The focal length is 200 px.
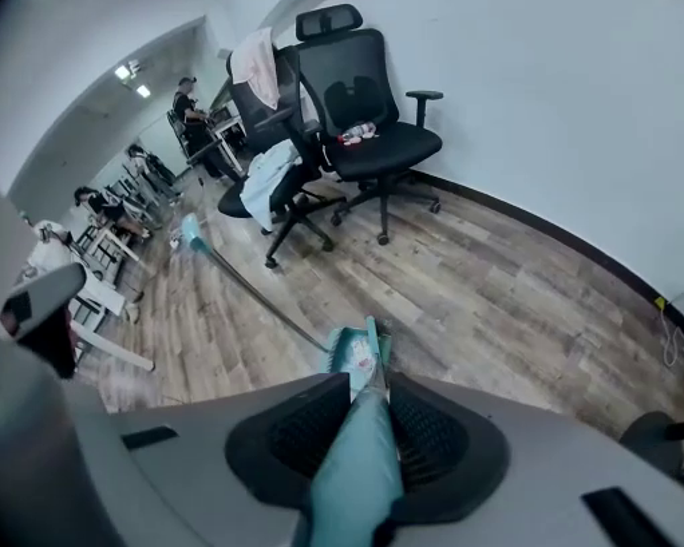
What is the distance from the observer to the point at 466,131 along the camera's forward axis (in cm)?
79.4

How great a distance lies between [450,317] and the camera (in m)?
0.73

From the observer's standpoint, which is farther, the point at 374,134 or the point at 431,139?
the point at 374,134

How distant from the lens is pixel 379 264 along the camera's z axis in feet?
3.30

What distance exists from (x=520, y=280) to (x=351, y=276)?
2.653 ft

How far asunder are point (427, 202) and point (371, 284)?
67.6cm

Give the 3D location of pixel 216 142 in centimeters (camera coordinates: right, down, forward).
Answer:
(-71.8, -71.5, 94.2)

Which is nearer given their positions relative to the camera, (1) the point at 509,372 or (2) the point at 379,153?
(1) the point at 509,372

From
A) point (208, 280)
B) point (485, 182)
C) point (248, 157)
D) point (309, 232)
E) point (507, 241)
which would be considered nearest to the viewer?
point (507, 241)

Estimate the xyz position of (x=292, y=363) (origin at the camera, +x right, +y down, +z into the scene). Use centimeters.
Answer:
(-22.5, 39.3, 85.2)

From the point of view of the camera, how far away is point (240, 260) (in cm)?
143.6

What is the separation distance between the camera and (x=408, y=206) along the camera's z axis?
3.916 feet

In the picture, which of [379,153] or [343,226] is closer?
[379,153]

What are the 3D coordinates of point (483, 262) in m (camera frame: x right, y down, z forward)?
(0.661, -0.052, 0.806)

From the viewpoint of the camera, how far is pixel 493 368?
22.11 inches

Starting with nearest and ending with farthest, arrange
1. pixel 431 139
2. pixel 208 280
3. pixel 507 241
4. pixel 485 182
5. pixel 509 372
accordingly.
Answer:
pixel 509 372
pixel 431 139
pixel 507 241
pixel 485 182
pixel 208 280

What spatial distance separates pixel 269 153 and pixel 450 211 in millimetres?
1090

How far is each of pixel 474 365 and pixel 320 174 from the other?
3.575 feet

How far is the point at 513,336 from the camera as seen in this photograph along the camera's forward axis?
1.931 feet

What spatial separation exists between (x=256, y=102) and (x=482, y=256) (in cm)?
145.0

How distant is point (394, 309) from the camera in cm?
83.7

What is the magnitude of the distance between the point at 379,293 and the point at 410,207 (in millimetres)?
627

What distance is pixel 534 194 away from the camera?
697 millimetres
